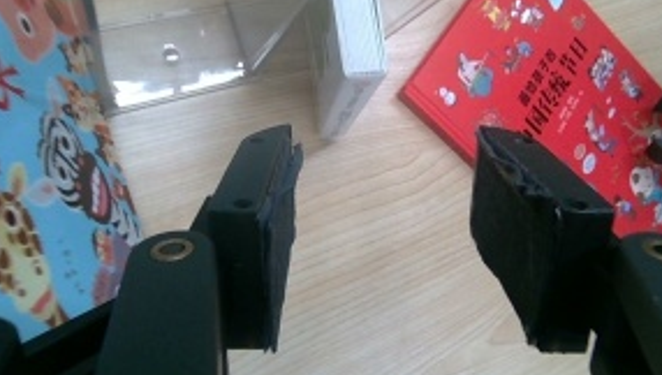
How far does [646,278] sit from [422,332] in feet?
0.86

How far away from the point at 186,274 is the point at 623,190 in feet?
1.29

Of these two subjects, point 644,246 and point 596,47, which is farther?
point 596,47

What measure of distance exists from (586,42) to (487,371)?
256mm

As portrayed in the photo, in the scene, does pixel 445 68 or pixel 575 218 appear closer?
pixel 575 218

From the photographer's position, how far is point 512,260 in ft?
0.29

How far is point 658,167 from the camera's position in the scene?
0.40 meters

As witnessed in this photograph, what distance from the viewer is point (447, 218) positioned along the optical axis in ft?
1.08

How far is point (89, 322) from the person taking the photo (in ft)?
0.23

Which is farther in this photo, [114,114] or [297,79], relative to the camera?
[297,79]

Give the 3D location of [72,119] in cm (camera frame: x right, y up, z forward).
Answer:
(-11.2, 3.0, 21.8)

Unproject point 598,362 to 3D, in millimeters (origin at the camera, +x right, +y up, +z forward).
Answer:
(40, -26, 75)

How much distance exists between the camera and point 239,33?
28.1 cm

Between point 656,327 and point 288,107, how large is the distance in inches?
9.99

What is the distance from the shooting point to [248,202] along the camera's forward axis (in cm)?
8.0

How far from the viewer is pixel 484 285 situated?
0.34m

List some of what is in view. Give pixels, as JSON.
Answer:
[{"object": "clear plastic book stand", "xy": [193, 10]}]

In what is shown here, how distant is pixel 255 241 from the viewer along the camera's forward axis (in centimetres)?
7.8
